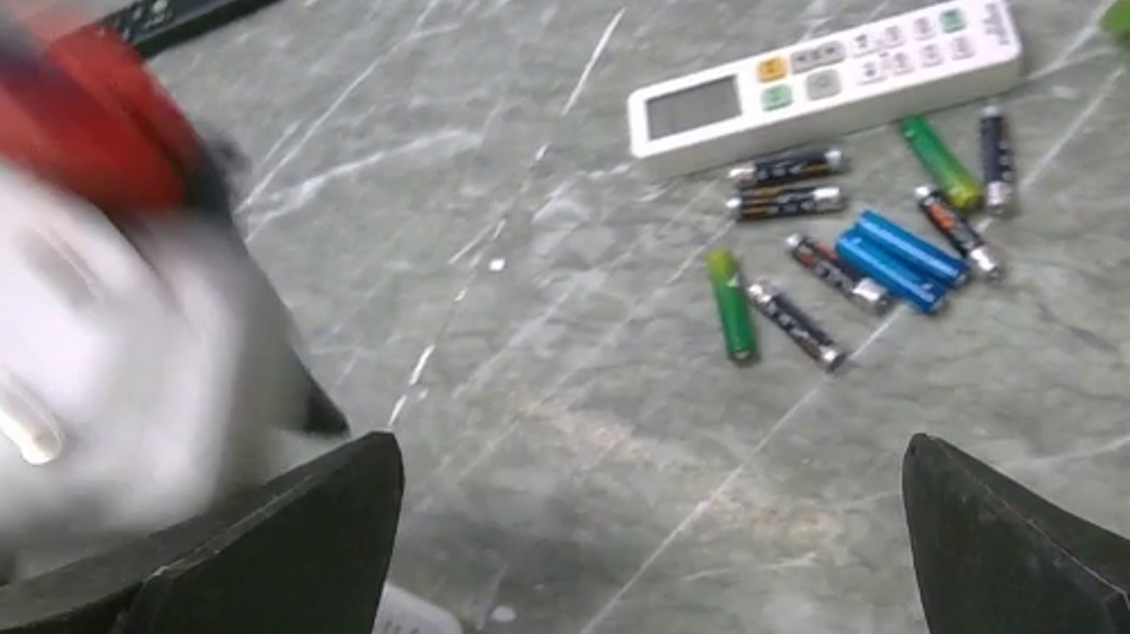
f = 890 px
Query: Does a 9.8 cm opening suffice to grasp the white remote seen at column 946, row 55 across its width?
A) Yes
B) No
Result: A
Query: How much length does the white remote seen at column 946, row 55 have?
A) 26 cm
B) 15 cm
Result: B
Query: Depth to the white remote seen at column 946, row 55, please.
A) 32 cm
B) 19 cm
Result: A
